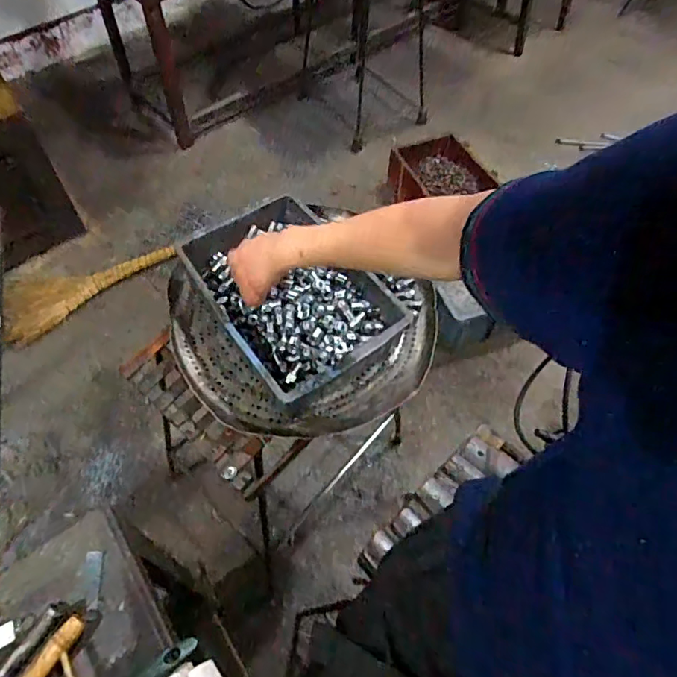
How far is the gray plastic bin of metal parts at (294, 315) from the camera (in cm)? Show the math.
Edges: (246, 212), (354, 368)
Real size ≈ 26.5 cm
Apparent size = √((354 − 246)² + (368 − 212)²) = 190 px
Focal length ≈ 500 px
Distance from the camera = focal length × real size / apparent size = 500 × 26.5 / 190 = 69.7 cm
